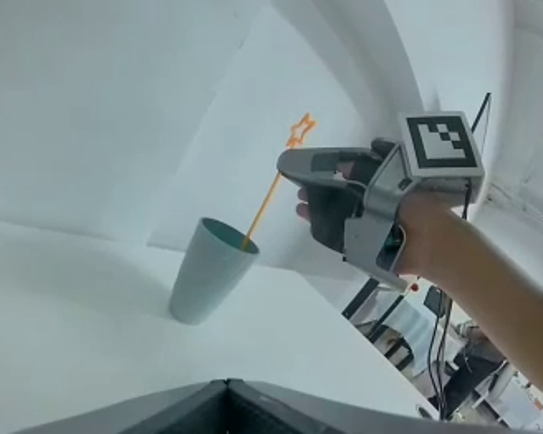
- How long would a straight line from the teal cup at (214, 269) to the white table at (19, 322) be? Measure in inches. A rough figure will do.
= 8
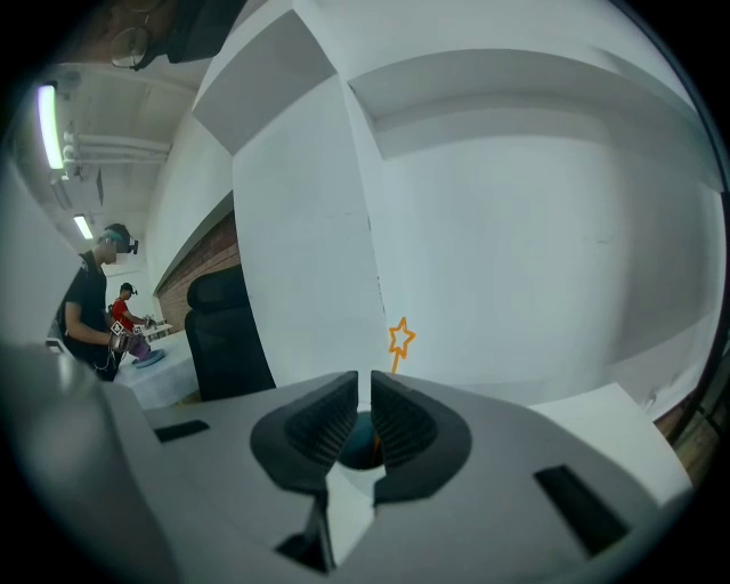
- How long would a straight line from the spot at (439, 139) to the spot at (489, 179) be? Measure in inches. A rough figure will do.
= 6
